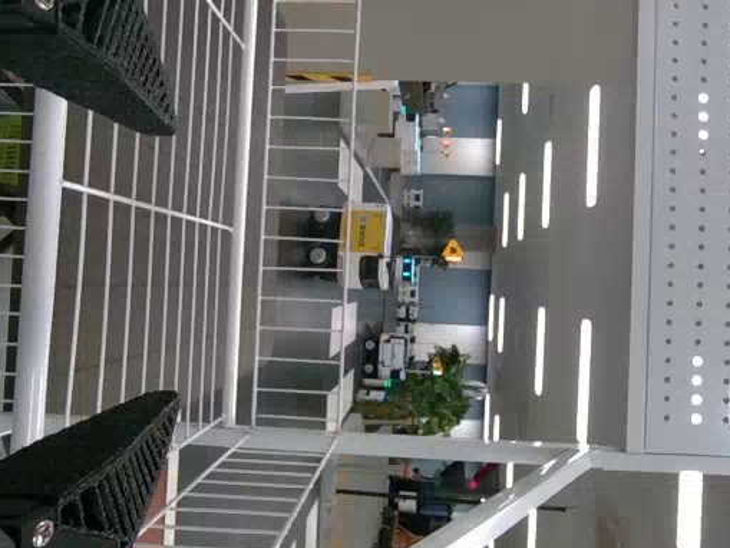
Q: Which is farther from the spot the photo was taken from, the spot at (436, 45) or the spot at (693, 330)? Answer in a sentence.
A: Checking the spot at (436, 45) against the spot at (693, 330), the farther from the camera turns out to be the spot at (436, 45).
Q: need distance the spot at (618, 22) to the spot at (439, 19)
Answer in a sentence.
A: The real-world distance between the spot at (618, 22) and the spot at (439, 19) is approximately 0.55 m.
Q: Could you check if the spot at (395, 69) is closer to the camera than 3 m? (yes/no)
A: yes
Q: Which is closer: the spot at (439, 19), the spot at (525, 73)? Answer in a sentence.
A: Between the spot at (439, 19) and the spot at (525, 73), the one closer to the camera is the spot at (439, 19).
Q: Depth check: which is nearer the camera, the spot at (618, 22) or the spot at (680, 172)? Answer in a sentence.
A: In this photo, of the spot at (618, 22) and the spot at (680, 172), the one closer to the camera is the spot at (680, 172).
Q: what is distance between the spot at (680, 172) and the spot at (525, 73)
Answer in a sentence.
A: distance from the spot at (680, 172) to the spot at (525, 73) is roughly 1.81 m
